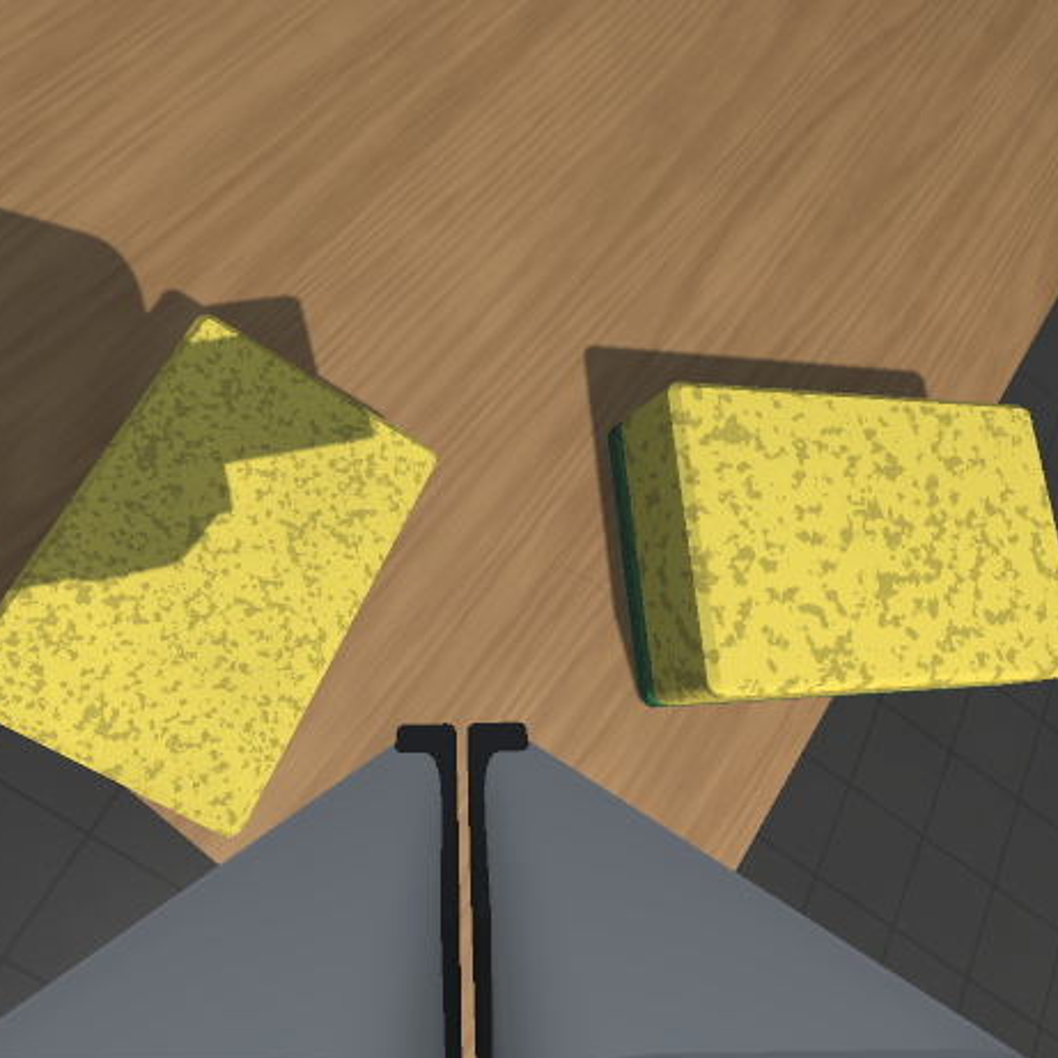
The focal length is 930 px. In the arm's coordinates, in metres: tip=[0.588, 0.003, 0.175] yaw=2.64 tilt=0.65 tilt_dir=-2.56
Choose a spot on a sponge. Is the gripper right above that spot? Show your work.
Sponge: pixel (200, 579)
Going straight down, the gripper lands at: (290, 786)
Offset right in the image ≈ -0.022 m
Offset up in the image ≈ 0.038 m
Image right, in the arm's axes = (cos(yaw), sin(yaw)) = (cos(2.64), sin(2.64)) = (-0.877, 0.481)
Image up, in the arm's axes = (-sin(yaw), cos(yaw)) = (-0.481, -0.877)
Move = offset right × image right + offset up × image up = -0.022 × (-0.877, 0.481) + 0.038 × (-0.481, -0.877) = (0.001, -0.044) m
New position = tip + move = (0.588, 0.003) + (0.001, -0.044) = (0.589, -0.041) m
Distance to move = √(0.001² + (-0.044)²) = 0.044 m
Lined up (within 0.02 m)? 0.044 ≥ 0.02, so no
